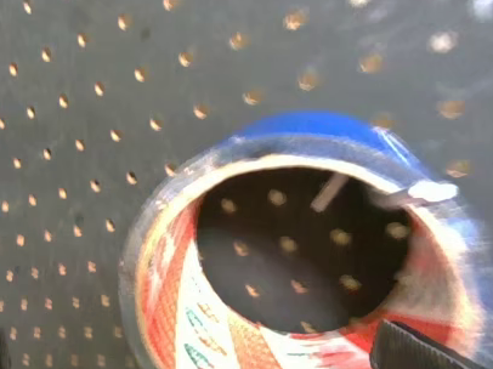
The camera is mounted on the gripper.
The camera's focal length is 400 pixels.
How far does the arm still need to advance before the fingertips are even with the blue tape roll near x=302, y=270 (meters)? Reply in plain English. 0.049 m more.
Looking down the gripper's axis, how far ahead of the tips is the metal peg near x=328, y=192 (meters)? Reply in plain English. Still 0.051 m.
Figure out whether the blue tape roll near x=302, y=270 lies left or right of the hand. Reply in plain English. Right for the blue tape roll near x=302, y=270.
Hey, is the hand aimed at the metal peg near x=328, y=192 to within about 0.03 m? no
